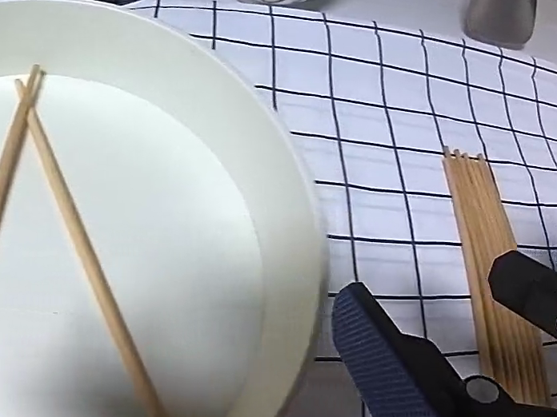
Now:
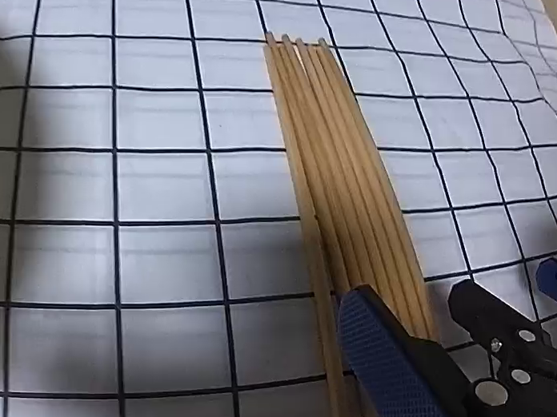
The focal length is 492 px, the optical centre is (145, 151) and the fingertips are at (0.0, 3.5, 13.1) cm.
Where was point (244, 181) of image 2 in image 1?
[436, 268]
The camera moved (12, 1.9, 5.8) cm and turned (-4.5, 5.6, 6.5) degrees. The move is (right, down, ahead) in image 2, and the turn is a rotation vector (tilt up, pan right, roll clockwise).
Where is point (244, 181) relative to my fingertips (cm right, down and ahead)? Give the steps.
In image 1: (436, 268)
Lens distortion: too large to triangulate
Depth ≈ 23.8 cm
Right of the camera = (x - centre x) · depth / focal length = (244 - 145) · 23.8 / 492 = 4.8 cm
Down from the camera = (y - centre y) · depth / focal length = (181 - 151) · 23.8 / 492 = 1.5 cm
Offset = (right, down, depth) - fingertips = (4.8, 1.5, 23.8) - (0.0, 3.5, 13.1) = (4.8, -2.0, 10.7) cm
Between the fingers? no
